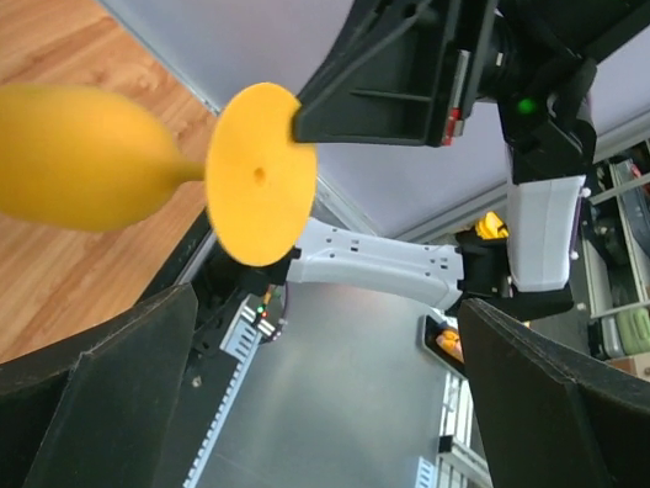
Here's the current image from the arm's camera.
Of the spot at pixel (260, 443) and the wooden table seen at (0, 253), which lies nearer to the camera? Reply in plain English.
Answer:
The spot at pixel (260, 443) and the wooden table seen at (0, 253) differ in depth, and the closer of them is the wooden table seen at (0, 253).
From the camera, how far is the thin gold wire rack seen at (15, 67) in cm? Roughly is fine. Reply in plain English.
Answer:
I can't see the thin gold wire rack here.
